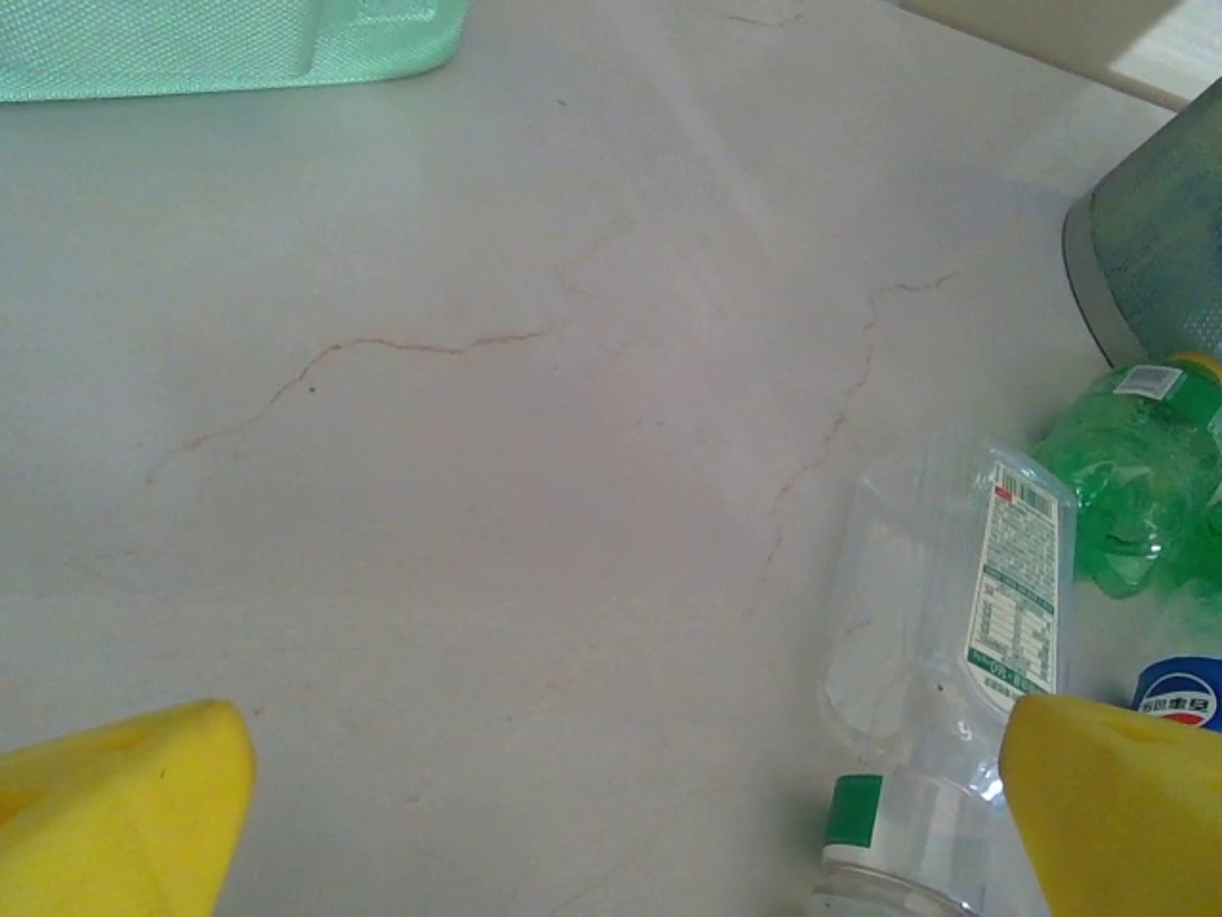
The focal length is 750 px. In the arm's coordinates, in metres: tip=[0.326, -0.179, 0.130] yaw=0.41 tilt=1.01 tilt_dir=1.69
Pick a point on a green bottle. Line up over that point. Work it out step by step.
Green bottle: pixel (1135, 447)
Where the gripper would land: (434, 799)
Error right in the picture ≈ 0.231 m
Error up in the picture ≈ 0.119 m
Picture right, in the arm's axes = (cos(yaw), sin(yaw)) = (cos(0.41), sin(0.41)) = (0.917, 0.399)
Picture up, in the arm's axes = (-sin(yaw), cos(yaw)) = (-0.399, 0.917)
Move = error right × picture right + error up × picture up = 0.231 × (0.917, 0.399) + 0.119 × (-0.399, 0.917) = (0.164, 0.201) m
New position = tip + move = (0.326, -0.179) + (0.164, 0.201) = (0.490, 0.022) m
Length of the move = √(0.164² + 0.201²) = 0.259 m
Lined up to begin with (within 0.02 m)? 0.259 ≥ 0.02, so no
